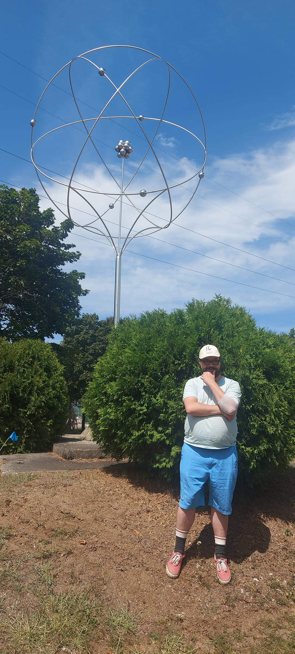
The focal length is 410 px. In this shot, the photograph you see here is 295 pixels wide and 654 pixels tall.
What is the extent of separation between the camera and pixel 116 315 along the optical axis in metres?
10.2

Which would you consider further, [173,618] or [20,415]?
[20,415]

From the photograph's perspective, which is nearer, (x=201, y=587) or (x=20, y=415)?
(x=201, y=587)

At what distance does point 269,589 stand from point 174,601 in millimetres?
943

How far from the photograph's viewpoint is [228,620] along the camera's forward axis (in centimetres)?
325

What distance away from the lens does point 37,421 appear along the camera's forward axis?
847cm

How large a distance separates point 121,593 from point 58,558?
0.64m

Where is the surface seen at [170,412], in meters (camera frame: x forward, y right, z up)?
(4.84, 0.27, -1.00)

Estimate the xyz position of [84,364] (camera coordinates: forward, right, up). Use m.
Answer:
(30.55, -4.63, -2.80)

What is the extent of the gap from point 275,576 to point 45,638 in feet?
7.37

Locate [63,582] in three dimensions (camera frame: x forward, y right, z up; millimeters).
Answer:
(3318, -673, -2054)

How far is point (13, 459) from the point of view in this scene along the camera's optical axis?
23.8 ft

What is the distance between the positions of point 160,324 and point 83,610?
3355 mm

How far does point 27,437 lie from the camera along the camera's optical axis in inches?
332

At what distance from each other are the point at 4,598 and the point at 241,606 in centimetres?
190

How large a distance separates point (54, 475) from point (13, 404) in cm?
284

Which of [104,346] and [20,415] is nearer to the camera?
[20,415]

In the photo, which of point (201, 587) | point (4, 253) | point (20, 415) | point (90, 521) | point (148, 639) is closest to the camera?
point (148, 639)

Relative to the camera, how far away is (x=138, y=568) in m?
3.70

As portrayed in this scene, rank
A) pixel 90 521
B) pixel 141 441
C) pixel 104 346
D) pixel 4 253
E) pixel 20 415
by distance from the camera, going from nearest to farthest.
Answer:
pixel 90 521, pixel 141 441, pixel 20 415, pixel 4 253, pixel 104 346

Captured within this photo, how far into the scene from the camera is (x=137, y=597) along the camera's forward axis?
132 inches

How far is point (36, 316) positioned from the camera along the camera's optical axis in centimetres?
2031

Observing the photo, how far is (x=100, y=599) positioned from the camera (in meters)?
3.21
